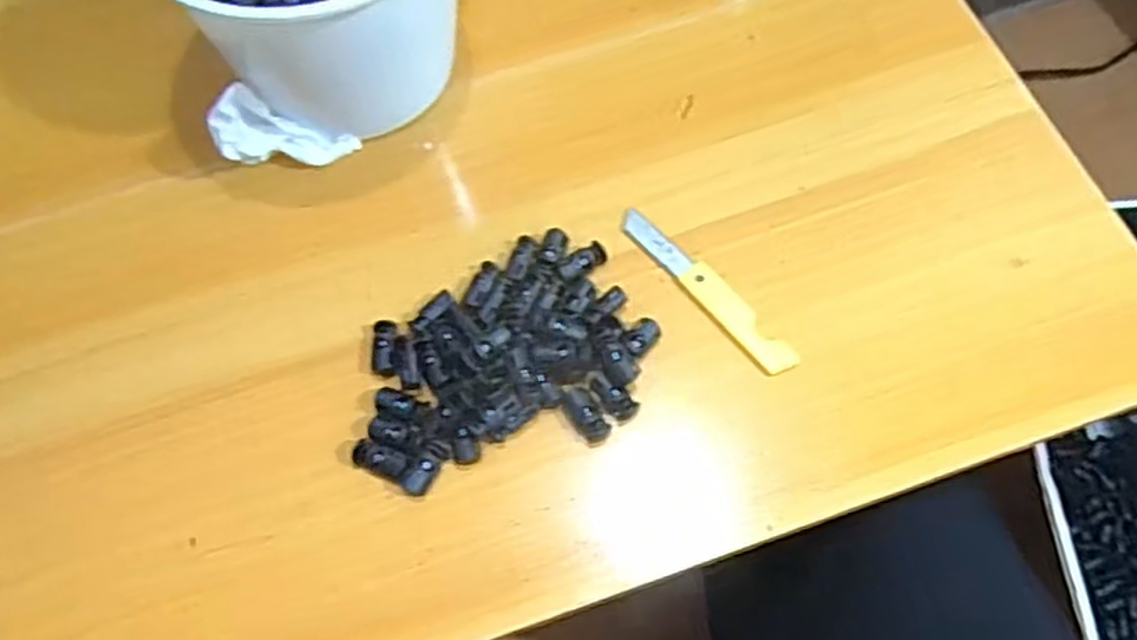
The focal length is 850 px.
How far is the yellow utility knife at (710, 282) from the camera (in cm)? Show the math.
Edge pixels: (627, 211), (788, 370)
Physical size across the line of sight ≈ 11.7 cm
Apparent size = √((788 - 627)² + (370 - 211)²) = 226 px
Distance = focal length · physical size / apparent size = 850 · 11.7 / 226 = 44.0 cm
